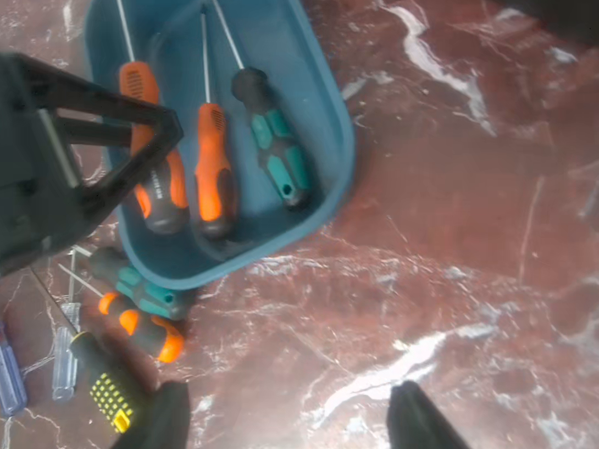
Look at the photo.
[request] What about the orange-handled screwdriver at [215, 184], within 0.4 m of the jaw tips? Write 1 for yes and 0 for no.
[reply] 1
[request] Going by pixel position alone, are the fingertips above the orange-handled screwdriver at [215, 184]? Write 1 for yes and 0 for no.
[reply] 0
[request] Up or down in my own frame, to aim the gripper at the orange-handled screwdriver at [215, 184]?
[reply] down
